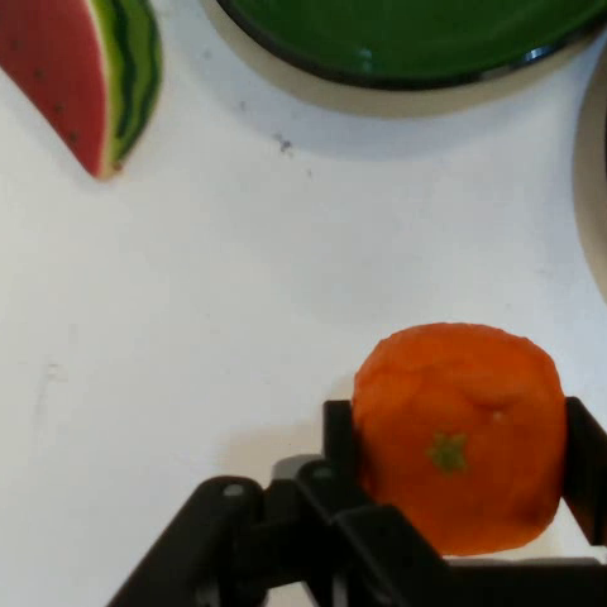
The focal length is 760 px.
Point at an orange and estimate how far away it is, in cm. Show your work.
Pixel: (460, 416)
Endpoints: (359, 439), (565, 439)
Size in pixels = 565 − 359 = 206 px
Physical size ≈ 4.3 cm
Distance = focal length × physical size ÷ size in pixels = 760 × 4.3 ÷ 206 = 15.9 cm
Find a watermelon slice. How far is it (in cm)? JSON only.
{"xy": [85, 57], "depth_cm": 33.7}
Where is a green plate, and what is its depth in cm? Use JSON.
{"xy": [363, 43], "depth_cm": 34.7}
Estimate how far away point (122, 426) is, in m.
0.354
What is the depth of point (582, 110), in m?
0.328
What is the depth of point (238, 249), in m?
0.353
